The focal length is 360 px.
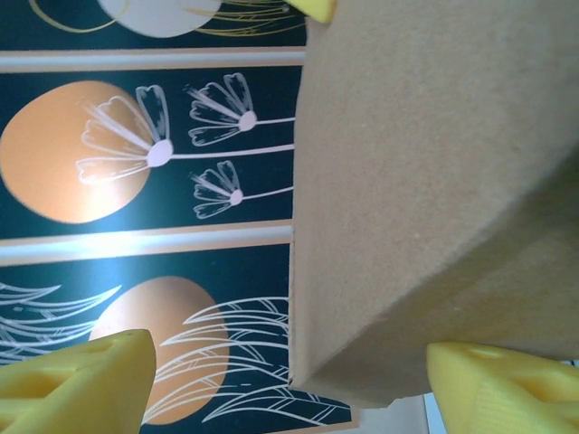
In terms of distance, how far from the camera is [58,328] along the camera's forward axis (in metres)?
0.578

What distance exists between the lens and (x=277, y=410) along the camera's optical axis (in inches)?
23.11

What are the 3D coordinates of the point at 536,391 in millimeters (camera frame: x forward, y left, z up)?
(73, -51, -35)

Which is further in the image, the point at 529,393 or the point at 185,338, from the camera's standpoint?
the point at 185,338

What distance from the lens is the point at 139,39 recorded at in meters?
0.684

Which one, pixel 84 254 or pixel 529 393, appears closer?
pixel 529 393

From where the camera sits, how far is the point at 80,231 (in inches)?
23.95

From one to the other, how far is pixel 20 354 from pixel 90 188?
28.9 centimetres

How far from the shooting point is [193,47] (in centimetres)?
69.2

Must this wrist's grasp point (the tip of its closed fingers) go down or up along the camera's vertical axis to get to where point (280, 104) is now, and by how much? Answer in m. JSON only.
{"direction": "up", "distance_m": 0.254}

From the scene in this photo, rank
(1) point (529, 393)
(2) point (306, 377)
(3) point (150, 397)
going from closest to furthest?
1. (1) point (529, 393)
2. (2) point (306, 377)
3. (3) point (150, 397)

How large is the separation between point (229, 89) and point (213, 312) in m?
0.414

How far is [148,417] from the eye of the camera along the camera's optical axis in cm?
56.7

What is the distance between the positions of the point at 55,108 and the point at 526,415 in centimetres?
77.9

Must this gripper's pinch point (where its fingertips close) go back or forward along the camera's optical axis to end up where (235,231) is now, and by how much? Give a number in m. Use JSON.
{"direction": "forward", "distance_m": 0.540}

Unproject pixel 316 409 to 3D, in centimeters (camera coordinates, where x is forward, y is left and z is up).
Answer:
(59.3, -4.7, -31.7)

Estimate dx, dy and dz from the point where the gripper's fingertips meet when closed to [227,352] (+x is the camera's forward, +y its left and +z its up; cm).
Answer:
(50.3, 10.2, -18.8)

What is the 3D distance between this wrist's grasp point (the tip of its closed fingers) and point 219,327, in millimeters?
543

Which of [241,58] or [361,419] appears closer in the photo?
[361,419]

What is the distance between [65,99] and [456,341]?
2.491 ft

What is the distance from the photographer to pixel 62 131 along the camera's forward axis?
25.05 inches

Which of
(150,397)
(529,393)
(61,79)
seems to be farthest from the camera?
(61,79)

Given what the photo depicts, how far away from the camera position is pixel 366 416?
0.597 meters

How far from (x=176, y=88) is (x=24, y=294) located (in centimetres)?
44.3

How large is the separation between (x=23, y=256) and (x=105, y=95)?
1.038ft

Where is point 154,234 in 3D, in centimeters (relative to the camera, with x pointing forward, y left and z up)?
(61.9, 23.2, -2.7)

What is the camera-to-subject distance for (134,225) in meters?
0.619
